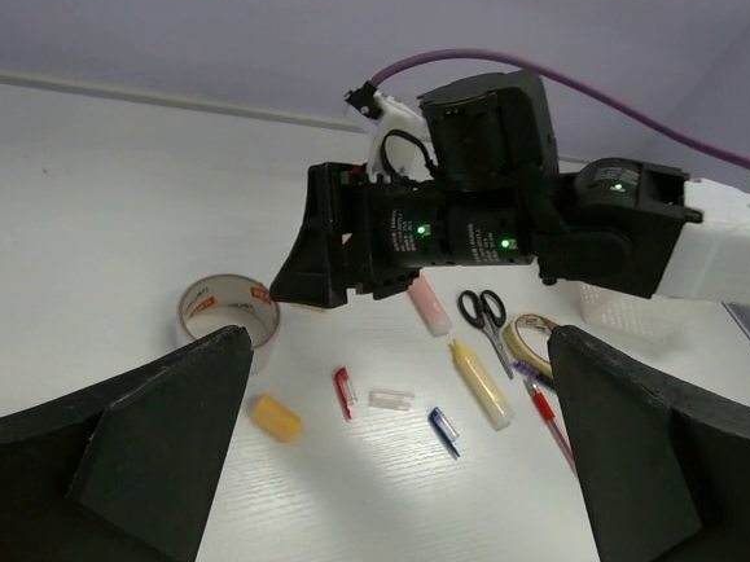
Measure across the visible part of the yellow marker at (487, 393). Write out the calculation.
Actual size: about 10.1 cm
Edge pixels: (455, 340), (507, 425)
Size in pixels = sqrt((507 - 455)^2 + (425 - 340)^2) = 100 px
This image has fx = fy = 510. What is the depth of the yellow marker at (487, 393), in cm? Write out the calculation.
Distance = focal length * actual size / size in pixels = 510 * 10.1 / 100 = 51.5 cm
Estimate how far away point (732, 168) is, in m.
0.863
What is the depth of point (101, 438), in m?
0.082
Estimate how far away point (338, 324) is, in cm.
50.6
